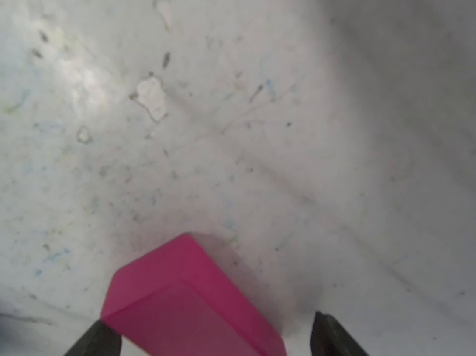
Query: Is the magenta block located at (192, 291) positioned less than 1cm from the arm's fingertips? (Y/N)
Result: N
